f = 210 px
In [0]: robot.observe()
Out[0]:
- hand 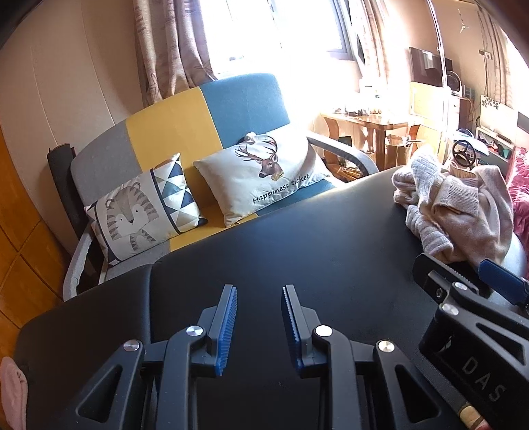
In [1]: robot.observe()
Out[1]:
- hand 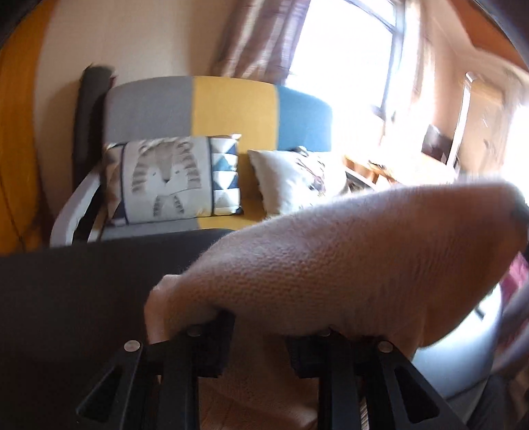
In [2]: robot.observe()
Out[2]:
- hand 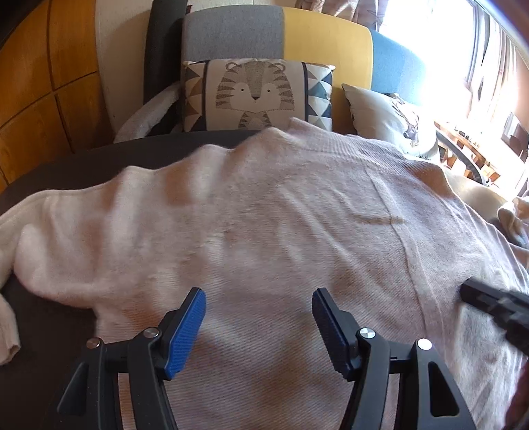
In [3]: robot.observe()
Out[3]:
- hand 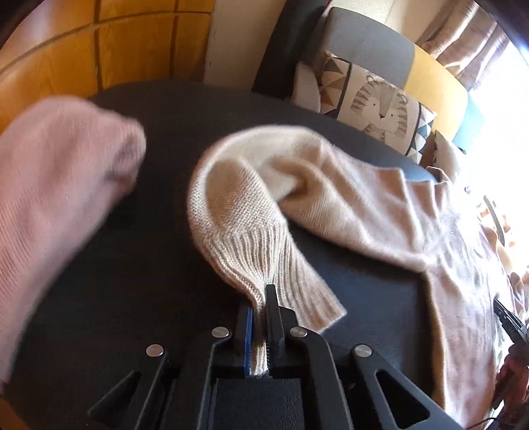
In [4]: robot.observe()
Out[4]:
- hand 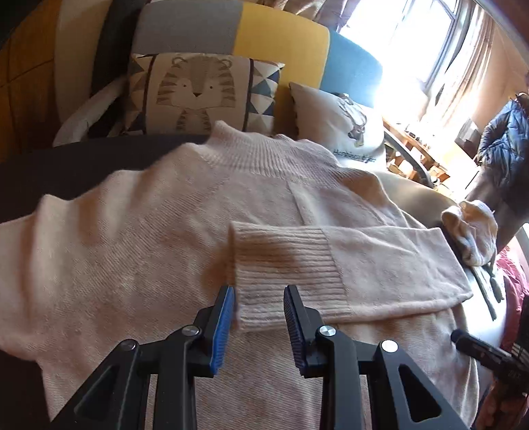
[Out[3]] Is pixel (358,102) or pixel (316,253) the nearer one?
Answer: Pixel (316,253).
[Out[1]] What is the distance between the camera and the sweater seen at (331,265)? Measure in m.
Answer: About 0.070 m.
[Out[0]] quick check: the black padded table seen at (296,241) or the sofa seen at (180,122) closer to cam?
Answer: The black padded table.
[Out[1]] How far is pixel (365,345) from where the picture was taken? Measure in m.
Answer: About 0.065 m.
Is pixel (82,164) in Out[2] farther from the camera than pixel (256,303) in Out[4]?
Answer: Yes.
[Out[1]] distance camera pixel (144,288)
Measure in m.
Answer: About 0.246 m.
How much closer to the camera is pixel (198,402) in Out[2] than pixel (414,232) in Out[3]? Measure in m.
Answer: 0.134 m.
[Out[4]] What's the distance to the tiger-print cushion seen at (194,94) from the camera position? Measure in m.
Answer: About 0.557 m.
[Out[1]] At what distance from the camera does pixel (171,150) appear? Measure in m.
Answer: About 0.670 m.
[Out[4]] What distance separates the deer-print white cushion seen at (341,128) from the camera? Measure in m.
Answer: About 0.726 m.
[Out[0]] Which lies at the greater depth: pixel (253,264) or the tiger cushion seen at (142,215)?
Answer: The tiger cushion seen at (142,215).
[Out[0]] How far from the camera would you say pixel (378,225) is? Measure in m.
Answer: About 0.398 m.
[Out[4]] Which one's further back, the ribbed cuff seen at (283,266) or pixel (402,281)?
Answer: Pixel (402,281).
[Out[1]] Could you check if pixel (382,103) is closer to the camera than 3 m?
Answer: Yes.
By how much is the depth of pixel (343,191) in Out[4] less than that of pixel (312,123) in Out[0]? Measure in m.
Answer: 1.022 m.
